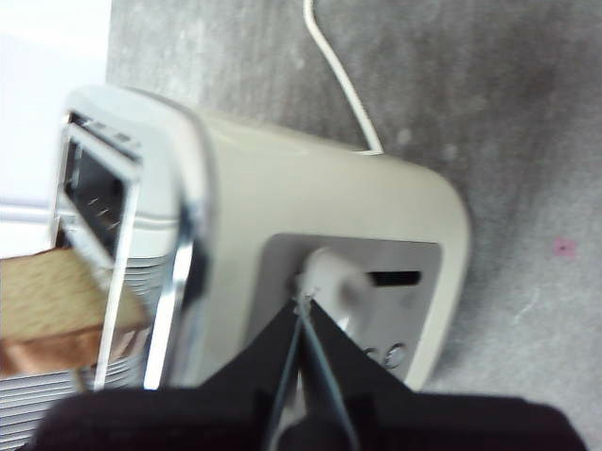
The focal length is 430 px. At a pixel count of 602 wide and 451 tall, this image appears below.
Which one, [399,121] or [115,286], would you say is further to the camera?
[399,121]

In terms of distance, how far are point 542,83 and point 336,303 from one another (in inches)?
6.70

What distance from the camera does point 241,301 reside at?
15.0cm

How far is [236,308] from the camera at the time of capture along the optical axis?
15.0 cm

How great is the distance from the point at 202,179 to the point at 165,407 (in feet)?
0.31

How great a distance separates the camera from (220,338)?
15.0cm

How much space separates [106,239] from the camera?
21.1 centimetres

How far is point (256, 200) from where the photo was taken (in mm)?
149

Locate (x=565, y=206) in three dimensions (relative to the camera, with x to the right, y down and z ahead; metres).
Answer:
(0.136, -0.010, 0.218)

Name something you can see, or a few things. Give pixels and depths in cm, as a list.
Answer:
- button (326, 277): 16.4 cm

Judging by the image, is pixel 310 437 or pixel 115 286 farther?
pixel 115 286

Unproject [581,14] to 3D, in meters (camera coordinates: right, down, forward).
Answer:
(0.145, -0.109, 0.217)

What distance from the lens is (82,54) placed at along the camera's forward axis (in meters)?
0.94

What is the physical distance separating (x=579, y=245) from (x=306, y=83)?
0.27 meters

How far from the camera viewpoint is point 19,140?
91.5cm

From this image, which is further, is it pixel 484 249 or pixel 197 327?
pixel 484 249

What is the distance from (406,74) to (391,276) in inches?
6.87

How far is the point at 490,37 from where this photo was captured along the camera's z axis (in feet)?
0.84
